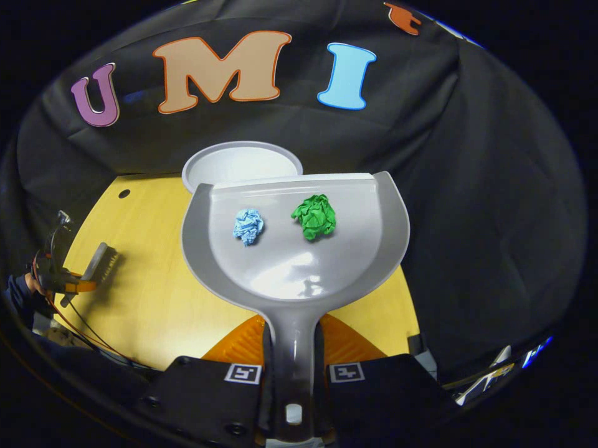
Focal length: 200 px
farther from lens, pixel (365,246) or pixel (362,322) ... Pixel (362,322).
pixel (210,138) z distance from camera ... 0.437 m.
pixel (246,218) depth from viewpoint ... 0.178 m.
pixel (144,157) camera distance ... 0.403 m.
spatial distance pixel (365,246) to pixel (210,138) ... 0.480 m.
